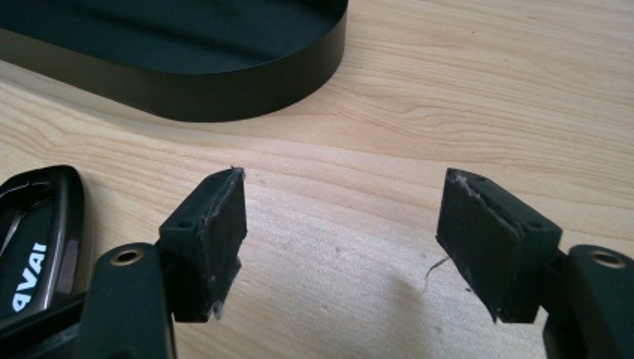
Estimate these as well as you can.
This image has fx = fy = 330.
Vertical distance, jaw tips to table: 2.6 cm
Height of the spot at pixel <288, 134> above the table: 0.0 cm
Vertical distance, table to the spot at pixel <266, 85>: 1.9 cm
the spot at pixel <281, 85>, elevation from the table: 1.6 cm
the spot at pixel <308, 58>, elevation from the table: 2.5 cm
